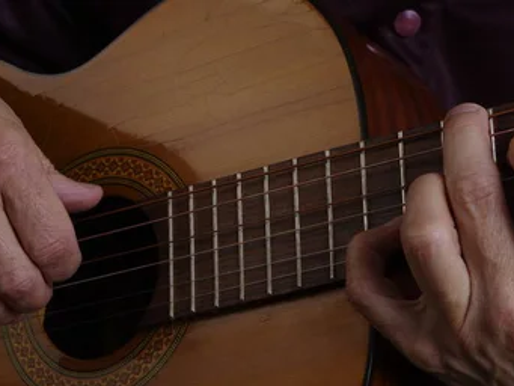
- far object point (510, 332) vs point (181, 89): point (181, 89)
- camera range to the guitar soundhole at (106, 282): 81.1 cm
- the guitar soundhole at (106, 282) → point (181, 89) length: 10.9 cm
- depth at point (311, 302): 71.4 cm
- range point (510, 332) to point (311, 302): 11.2 cm
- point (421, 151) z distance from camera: 67.8 cm
